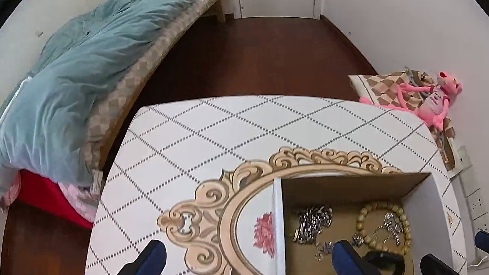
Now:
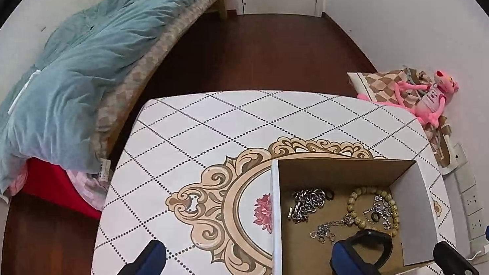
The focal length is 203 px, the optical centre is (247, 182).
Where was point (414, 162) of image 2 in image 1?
[429, 174]
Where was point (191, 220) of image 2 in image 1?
[184, 242]
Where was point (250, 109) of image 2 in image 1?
[248, 117]
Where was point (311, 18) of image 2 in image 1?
[310, 21]
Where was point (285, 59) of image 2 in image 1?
[284, 63]
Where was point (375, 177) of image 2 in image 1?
[387, 191]
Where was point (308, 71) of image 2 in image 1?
[307, 74]
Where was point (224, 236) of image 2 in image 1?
[221, 261]
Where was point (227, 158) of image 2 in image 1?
[223, 172]
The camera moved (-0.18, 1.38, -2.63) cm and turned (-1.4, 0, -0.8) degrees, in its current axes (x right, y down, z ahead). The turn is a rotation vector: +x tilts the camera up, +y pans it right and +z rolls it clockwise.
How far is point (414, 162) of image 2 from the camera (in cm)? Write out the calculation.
In image 1: (429, 174)
Lens distortion: too large to triangulate
Depth: about 17.5 cm
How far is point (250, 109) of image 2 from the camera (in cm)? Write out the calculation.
In image 1: (248, 117)
Lens distortion: small
Corrected for the turn = (248, 117) rotated by (1.4, 0, 0.8) degrees = (249, 112)
Disparity in y = 112 - 109 = 3 px, too small to triangulate
Depth: about 31.4 cm
